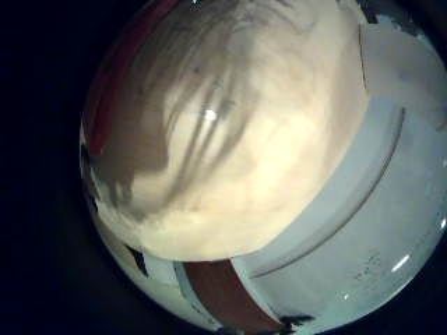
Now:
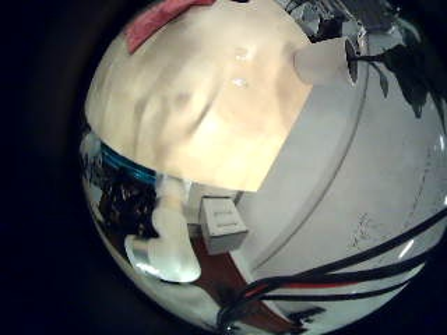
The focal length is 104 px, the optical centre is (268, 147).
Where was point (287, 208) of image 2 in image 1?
[294, 233]
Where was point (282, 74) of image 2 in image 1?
[347, 68]
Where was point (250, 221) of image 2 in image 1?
hidden
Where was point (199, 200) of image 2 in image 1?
hidden
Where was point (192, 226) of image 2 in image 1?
hidden
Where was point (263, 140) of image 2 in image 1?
[279, 216]
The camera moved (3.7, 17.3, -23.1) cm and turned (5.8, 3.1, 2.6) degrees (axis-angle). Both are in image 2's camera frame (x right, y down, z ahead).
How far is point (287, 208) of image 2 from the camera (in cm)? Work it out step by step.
In image 1: (294, 233)
Lens distortion: too large to triangulate
Estimated depth ~ 80.1 cm
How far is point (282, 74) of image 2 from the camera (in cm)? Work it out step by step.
In image 1: (347, 68)
Lens distortion: too large to triangulate
Estimated depth ~ 33.7 cm
